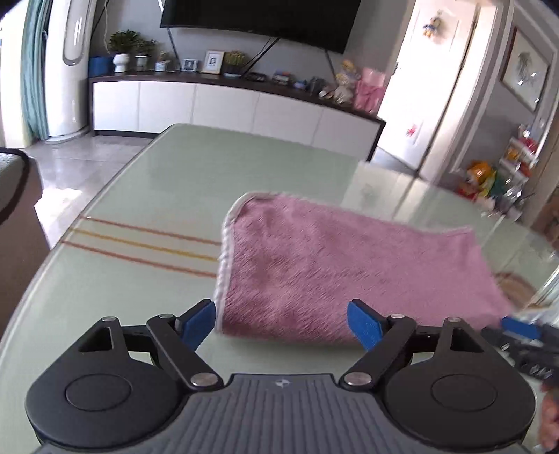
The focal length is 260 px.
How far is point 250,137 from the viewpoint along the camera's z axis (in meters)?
0.518

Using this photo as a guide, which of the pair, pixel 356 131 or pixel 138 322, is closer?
pixel 138 322

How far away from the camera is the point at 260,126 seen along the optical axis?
1.582m

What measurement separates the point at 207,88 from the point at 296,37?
69.8 cm

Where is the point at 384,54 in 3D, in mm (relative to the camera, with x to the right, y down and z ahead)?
(767, -1385, 1496)

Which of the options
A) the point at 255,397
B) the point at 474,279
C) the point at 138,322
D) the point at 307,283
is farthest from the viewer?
the point at 474,279

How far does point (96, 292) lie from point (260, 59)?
189.9 cm

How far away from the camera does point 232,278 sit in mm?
197

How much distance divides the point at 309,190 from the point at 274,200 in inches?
4.42

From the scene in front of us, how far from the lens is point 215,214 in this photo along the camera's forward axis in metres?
0.300

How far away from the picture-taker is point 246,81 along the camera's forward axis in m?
1.445

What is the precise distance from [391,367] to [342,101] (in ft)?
6.112

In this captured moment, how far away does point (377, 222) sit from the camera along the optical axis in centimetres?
32.5

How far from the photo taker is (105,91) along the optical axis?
52.27 inches

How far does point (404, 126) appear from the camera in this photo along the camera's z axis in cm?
235.3

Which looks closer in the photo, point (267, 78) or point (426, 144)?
point (267, 78)

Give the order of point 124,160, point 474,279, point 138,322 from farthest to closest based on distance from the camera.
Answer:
point 124,160, point 474,279, point 138,322

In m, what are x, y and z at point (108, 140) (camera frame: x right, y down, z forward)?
(-1.219, -0.699, 1.464)

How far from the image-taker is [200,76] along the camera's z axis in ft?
4.612

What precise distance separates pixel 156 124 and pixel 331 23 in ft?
4.544

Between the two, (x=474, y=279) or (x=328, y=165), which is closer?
(x=474, y=279)

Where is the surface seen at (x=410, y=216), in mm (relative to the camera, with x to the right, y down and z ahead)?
(223, -41, 417)

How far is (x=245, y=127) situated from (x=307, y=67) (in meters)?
0.664
